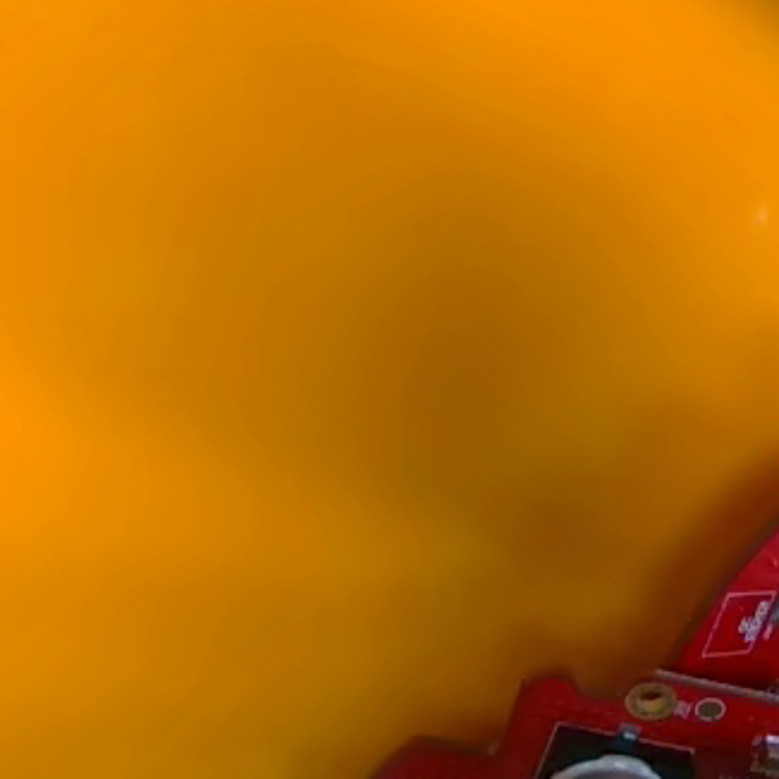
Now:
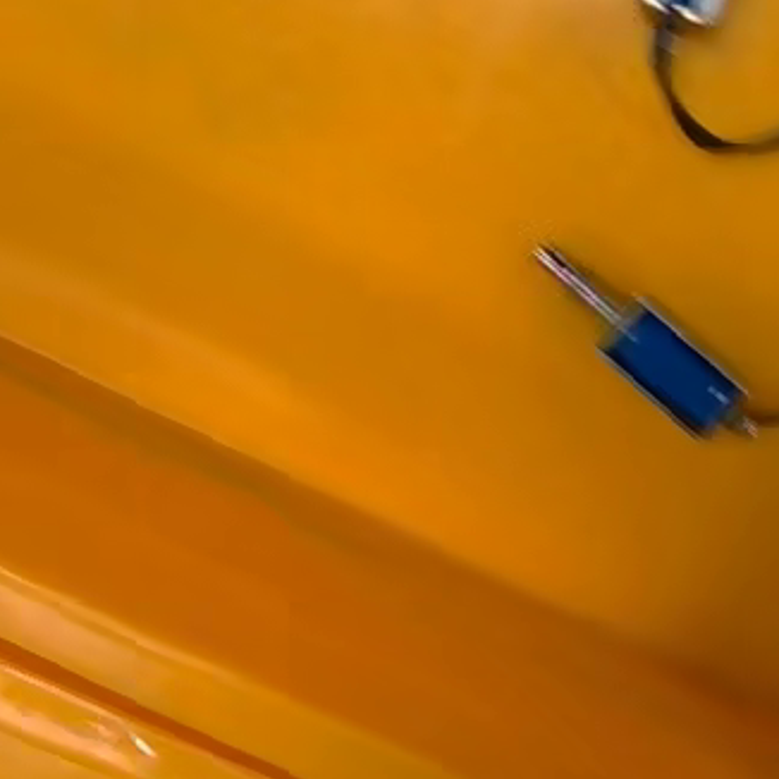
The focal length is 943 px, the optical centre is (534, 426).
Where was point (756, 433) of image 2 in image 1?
out of view
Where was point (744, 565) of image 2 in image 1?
out of view
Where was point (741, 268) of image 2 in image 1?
out of view
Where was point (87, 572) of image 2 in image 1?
out of view
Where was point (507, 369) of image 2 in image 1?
out of view
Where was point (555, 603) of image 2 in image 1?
out of view
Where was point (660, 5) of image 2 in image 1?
out of view
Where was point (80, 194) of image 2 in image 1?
out of view
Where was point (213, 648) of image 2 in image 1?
out of view
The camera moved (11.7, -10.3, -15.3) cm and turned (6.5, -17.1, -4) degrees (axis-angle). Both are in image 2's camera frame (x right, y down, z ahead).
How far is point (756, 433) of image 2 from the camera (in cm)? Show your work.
Match in image 1: out of view, so can't triangulate
Depth ≈ 21.2 cm
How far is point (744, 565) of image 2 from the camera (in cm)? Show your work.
Match in image 1: out of view, so can't triangulate
Depth ≈ 22.4 cm
